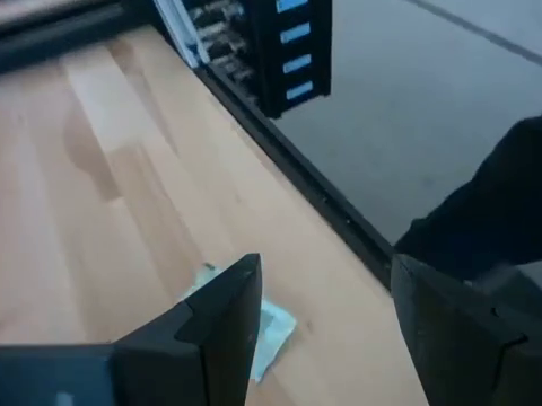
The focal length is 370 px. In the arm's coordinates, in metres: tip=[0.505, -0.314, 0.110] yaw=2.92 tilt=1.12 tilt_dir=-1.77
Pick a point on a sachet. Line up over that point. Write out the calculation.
Sachet: pixel (272, 327)
Spot straight below the gripper: (328, 368)
Gap right in the image: about -0.026 m
Gap up in the image: about 0.017 m
Image right, in the arm's axes = (cos(yaw), sin(yaw)) = (cos(2.92), sin(2.92)) = (-0.976, 0.220)
Image up, in the arm's axes = (-sin(yaw), cos(yaw)) = (-0.220, -0.976)
Move = gap right * image right + gap up * image up = -0.026 * (-0.976, 0.220) + 0.017 * (-0.220, -0.976) = (0.022, -0.022) m
Target = tip + move = (0.505, -0.314) + (0.022, -0.022) = (0.527, -0.336) m
Distance to move = sqrt(0.022^2 + (-0.022)^2) = 0.031 m
Lined up already (within 0.02 m)? 0.031 >= 0.02, so no
